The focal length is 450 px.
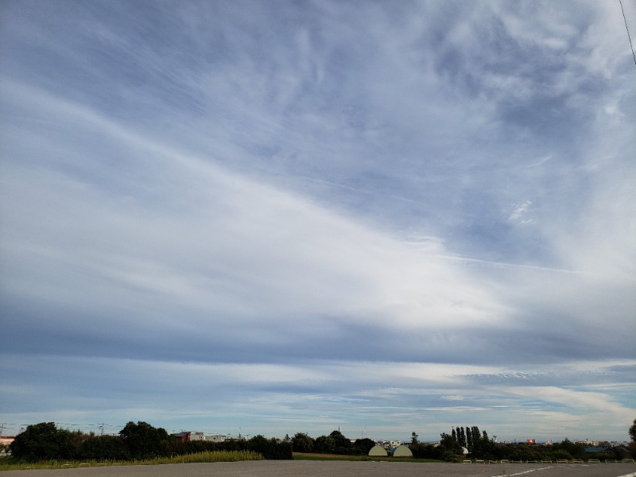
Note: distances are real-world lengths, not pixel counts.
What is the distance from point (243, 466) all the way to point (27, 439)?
15.0m

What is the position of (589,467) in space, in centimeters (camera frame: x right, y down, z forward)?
(1816, 1529, 3002)

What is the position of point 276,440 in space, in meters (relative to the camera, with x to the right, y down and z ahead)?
(-4.10, 19.88, 44.09)

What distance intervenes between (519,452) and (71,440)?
2760 inches

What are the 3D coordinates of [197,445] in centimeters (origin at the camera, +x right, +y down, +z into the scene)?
(-1102, 1895, 4106)

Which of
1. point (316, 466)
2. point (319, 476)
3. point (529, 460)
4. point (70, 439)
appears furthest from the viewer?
point (529, 460)

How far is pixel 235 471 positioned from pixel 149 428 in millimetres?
19510

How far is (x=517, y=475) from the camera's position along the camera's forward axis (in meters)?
17.0

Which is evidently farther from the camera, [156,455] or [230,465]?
[156,455]

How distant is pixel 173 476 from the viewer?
55.4 ft

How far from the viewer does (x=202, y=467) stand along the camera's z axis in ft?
84.8

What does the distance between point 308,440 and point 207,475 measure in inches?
2501

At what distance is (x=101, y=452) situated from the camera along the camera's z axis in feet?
106

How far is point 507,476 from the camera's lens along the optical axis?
1605 cm

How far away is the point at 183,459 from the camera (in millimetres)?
32469

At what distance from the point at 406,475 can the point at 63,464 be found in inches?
899

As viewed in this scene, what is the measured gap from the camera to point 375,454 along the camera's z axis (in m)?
78.8

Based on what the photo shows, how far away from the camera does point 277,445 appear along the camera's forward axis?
43.6 m

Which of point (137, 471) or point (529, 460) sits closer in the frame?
point (137, 471)

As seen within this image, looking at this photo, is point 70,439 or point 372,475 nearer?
point 372,475

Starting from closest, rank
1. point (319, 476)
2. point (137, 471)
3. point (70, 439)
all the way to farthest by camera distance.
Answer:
1. point (319, 476)
2. point (137, 471)
3. point (70, 439)

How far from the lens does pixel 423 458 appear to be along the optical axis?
3029 inches

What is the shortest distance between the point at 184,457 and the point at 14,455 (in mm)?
10770
